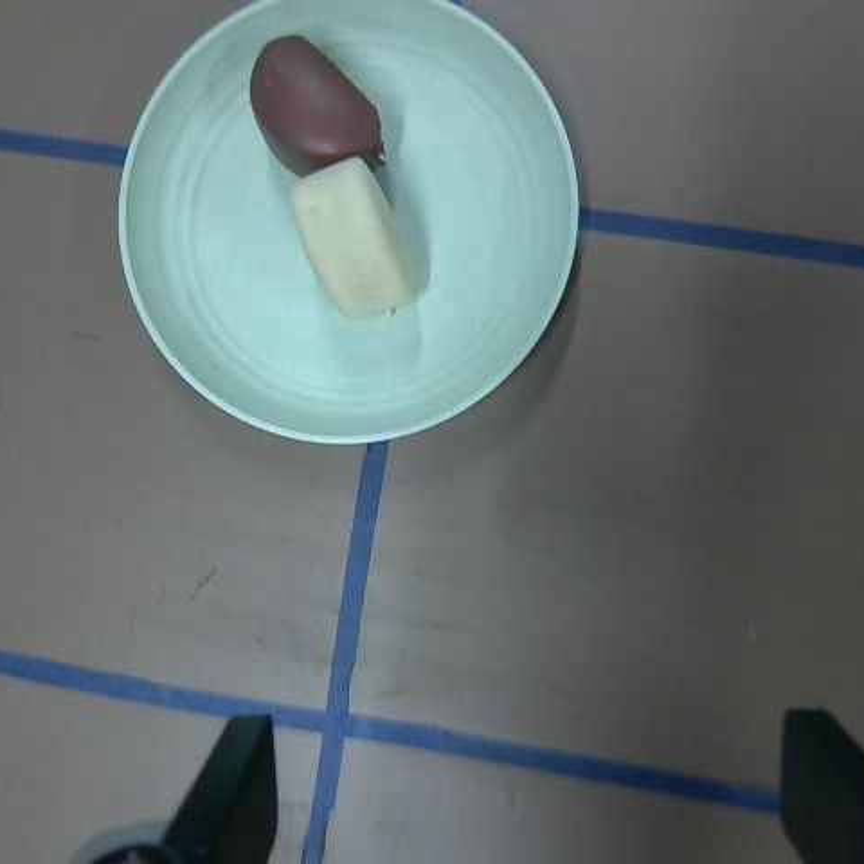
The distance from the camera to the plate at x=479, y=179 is 37.8 centimeters.
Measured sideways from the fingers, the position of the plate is 0.3 centimeters to the left.
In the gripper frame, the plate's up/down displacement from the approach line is 15.0 centimeters up.
